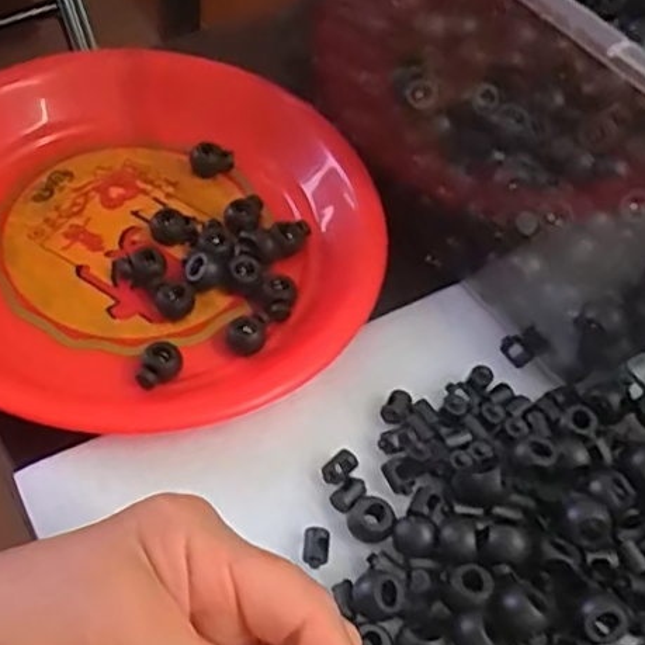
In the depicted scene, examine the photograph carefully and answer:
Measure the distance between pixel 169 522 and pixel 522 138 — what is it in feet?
0.75

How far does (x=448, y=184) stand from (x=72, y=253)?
6.92 inches

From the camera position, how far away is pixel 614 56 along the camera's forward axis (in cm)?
26.1

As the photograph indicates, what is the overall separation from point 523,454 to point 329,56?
0.22 m

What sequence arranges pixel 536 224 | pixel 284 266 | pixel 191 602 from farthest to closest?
pixel 284 266, pixel 536 224, pixel 191 602

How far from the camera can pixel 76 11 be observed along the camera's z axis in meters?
0.78

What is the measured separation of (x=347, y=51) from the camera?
15.58 inches

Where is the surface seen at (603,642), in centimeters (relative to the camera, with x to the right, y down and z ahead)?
(9.5, 11.0, 27.4)

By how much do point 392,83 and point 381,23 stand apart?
26 millimetres

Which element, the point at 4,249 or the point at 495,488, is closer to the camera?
the point at 495,488

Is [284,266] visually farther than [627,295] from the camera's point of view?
Yes

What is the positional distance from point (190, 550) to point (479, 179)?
217mm

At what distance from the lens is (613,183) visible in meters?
0.36

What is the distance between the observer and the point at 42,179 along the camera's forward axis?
1.280 ft

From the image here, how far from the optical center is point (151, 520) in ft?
0.71

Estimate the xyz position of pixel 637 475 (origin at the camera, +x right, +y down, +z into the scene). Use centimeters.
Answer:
(11.9, 6.0, 32.0)

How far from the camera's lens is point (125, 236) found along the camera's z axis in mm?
375

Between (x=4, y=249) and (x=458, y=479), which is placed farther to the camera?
(x=4, y=249)

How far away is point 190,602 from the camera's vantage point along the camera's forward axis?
0.696 ft

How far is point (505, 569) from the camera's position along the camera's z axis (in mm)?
283

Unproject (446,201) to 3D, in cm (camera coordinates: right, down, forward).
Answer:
(5.4, -5.3, 37.6)

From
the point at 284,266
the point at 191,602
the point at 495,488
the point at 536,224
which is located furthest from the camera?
the point at 284,266

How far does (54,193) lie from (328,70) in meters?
0.15
